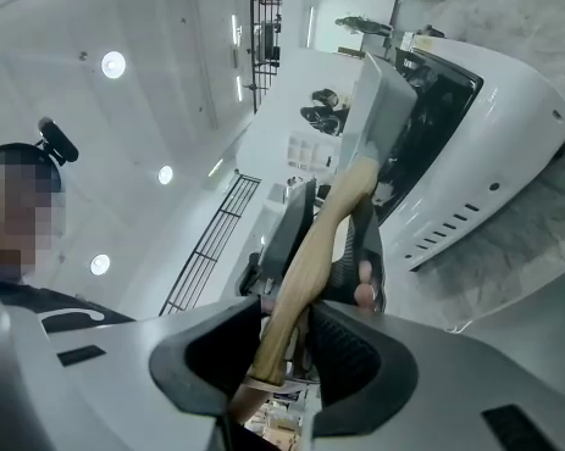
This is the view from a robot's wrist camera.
- distance camera the spot at pixel (x=234, y=120)
(in metres)
- roughly 6.46m
- distance camera the spot at pixel (x=345, y=110)
(in metres)
- roughly 2.88m
- distance camera the spot at pixel (x=136, y=283)
(in metres)
- roughly 4.04m
- distance camera the spot at pixel (x=237, y=230)
(in metres)
- roughly 4.67m
